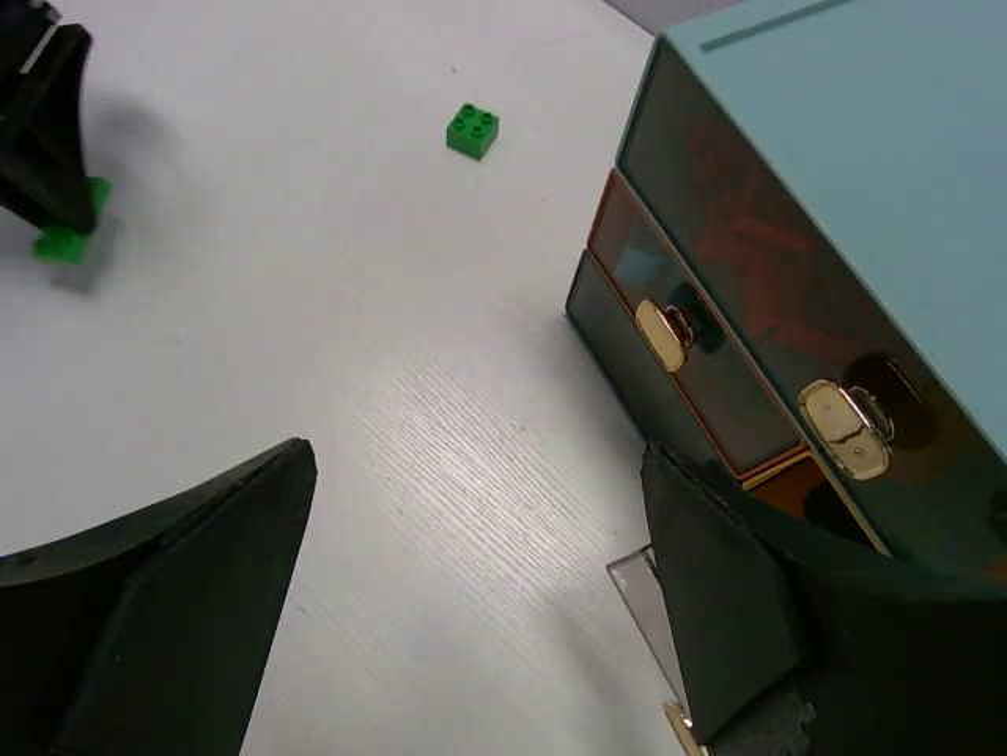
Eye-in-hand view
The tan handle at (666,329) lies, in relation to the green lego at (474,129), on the right side of it in the image.
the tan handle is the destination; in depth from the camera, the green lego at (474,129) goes closer
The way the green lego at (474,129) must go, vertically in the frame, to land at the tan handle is down.
